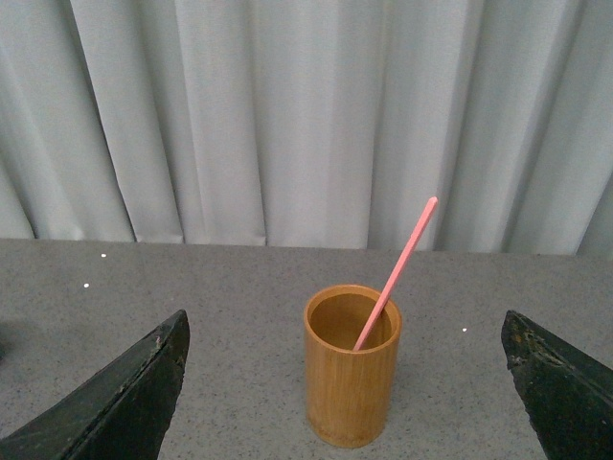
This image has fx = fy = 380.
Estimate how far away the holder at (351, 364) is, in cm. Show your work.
Real span ≈ 7.4 cm
Opposite edges: (306, 366), (395, 366)
Span in pixels = 395 - 306 = 89 px
Distance = focal length * real span / span in pixels = 380 * 7.4 / 89 = 31.6 cm
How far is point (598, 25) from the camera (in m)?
0.494
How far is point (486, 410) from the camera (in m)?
0.383
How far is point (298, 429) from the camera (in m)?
0.367
